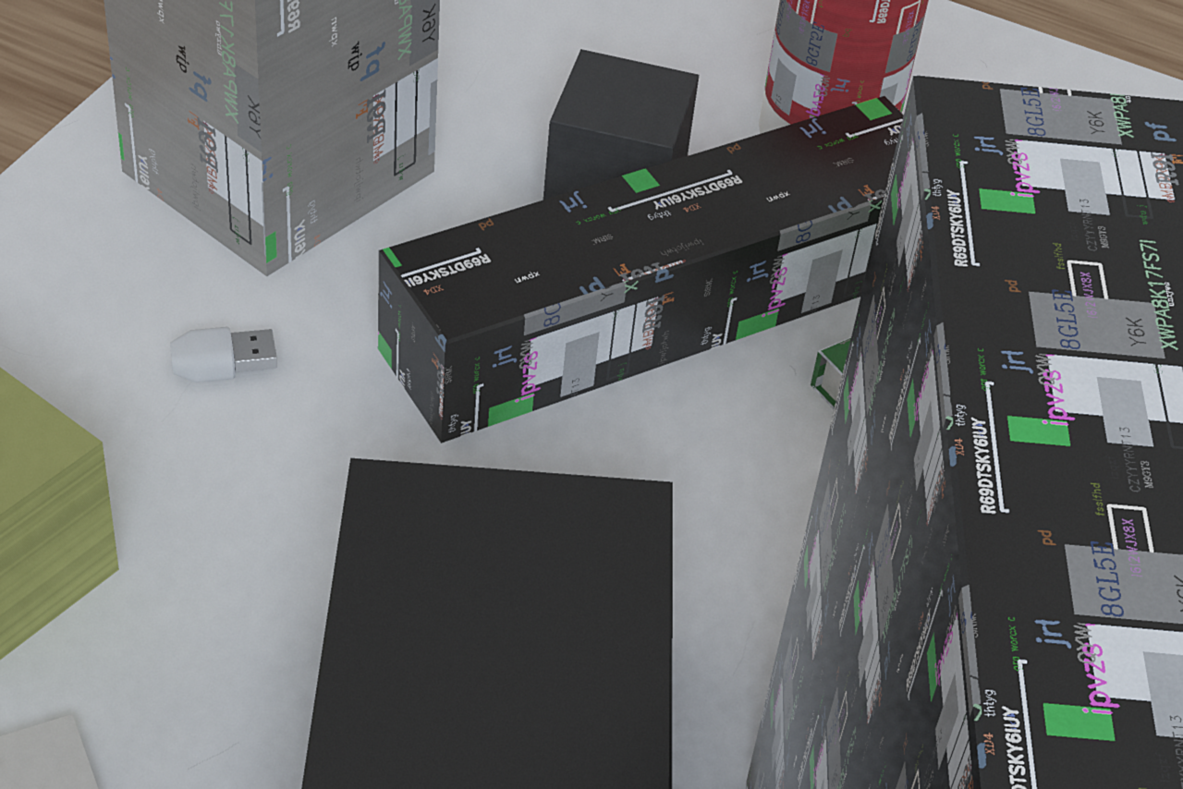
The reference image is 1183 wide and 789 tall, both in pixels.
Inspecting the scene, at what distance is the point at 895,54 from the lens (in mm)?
649

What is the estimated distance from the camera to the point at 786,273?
2.005ft

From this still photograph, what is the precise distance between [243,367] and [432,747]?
0.596 ft

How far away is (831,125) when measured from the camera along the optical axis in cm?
63.2

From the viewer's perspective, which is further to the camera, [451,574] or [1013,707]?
[451,574]

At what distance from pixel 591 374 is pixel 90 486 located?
0.495 feet

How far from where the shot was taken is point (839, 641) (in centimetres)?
38.4

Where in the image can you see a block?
(616, 121)

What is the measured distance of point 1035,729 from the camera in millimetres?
264

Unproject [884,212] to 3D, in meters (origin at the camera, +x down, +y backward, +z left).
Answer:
(-0.033, -0.377, -0.053)

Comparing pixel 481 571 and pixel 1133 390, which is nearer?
pixel 1133 390

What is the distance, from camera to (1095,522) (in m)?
0.289

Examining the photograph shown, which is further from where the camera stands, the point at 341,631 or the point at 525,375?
the point at 525,375

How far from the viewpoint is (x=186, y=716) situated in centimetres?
51.4

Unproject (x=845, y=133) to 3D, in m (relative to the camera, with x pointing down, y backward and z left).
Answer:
(-0.079, -0.630, -0.076)

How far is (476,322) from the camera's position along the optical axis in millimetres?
561

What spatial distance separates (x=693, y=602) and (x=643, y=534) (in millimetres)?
68

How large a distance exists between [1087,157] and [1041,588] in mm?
95
